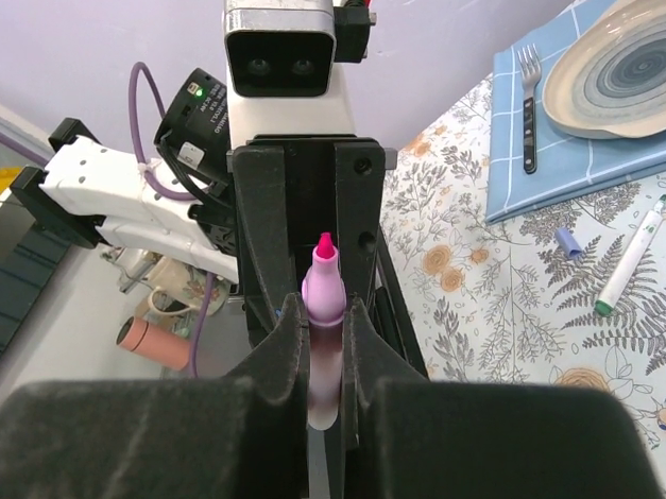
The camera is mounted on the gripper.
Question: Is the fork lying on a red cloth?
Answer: No, the cloth under the fork is blue.

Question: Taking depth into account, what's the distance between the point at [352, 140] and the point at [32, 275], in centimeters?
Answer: roughly 257.5 centimetres

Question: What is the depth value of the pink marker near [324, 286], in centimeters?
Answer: roughly 13.7 centimetres

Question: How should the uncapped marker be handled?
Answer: Hold it by the barrel and keep its exposed tip from touching anything it could stain.

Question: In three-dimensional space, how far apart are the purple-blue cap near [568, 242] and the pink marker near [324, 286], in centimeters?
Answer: roughly 32.1 centimetres

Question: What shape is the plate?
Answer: The plate is round.

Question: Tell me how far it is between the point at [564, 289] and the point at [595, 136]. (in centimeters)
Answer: roughly 15.7 centimetres

